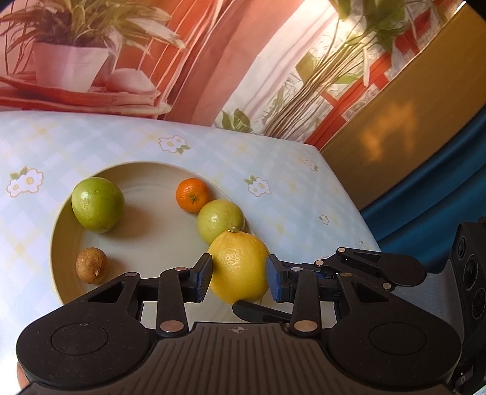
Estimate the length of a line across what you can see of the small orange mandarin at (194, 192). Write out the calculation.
Actual size: about 3.5 cm
Edge pixels: (180, 207), (204, 182)
Size in pixels = sqrt((204 - 180)^2 + (207 - 182)^2) = 35 px
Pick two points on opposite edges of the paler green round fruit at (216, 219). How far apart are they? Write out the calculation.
Actual size: about 4.5 cm
Edge pixels: (197, 229), (240, 209)
Size in pixels = sqrt((240 - 197)^2 + (229 - 209)^2) = 47 px
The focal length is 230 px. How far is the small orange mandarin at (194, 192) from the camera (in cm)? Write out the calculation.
Depth = focal length * actual size / size in pixels = 230 * 3.5 / 35 = 23.0 cm
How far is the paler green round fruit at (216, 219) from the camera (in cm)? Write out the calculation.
Depth = focal length * actual size / size in pixels = 230 * 4.5 / 47 = 22.0 cm
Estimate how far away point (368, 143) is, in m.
0.628
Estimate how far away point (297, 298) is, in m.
0.077
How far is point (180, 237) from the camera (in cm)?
21.6
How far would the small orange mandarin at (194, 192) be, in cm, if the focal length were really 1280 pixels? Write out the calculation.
Depth = focal length * actual size / size in pixels = 1280 * 3.5 / 35 = 128.0 cm
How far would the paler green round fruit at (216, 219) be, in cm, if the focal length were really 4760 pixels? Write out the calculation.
Depth = focal length * actual size / size in pixels = 4760 * 4.5 / 47 = 455.7 cm
